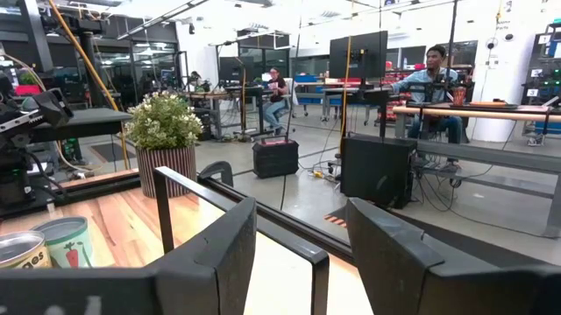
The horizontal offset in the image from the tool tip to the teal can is 28.5 cm left.
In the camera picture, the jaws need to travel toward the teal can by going down.
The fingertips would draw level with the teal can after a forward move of 20.9 cm.
